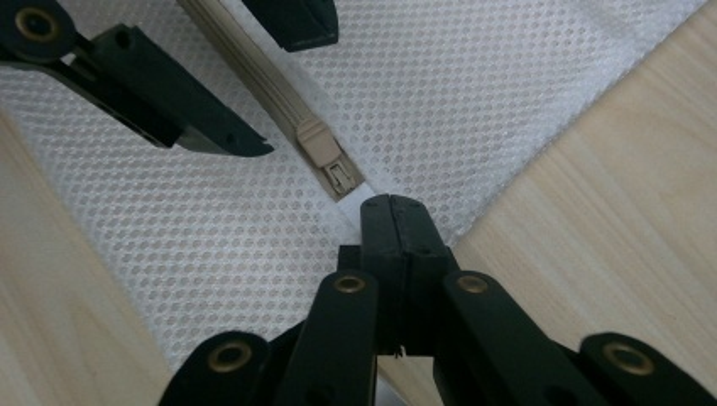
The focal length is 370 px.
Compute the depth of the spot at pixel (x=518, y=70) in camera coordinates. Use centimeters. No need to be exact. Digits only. 14
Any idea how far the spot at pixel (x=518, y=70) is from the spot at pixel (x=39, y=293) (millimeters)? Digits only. 183
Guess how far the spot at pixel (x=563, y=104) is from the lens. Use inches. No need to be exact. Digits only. 5
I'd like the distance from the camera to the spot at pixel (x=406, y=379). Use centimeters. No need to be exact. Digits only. 12
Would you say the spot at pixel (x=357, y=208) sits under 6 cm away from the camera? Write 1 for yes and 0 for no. 0
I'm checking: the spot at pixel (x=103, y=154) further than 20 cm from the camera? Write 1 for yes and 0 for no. 0
